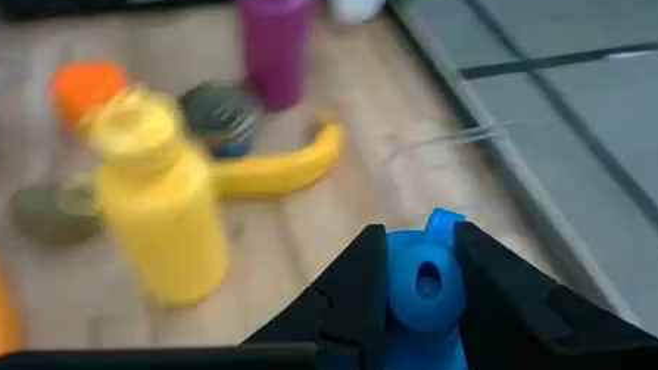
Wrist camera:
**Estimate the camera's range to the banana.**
Estimated at 449 millimetres.

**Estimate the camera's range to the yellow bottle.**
Estimated at 294 millimetres.

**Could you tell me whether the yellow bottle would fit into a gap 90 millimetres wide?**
Yes

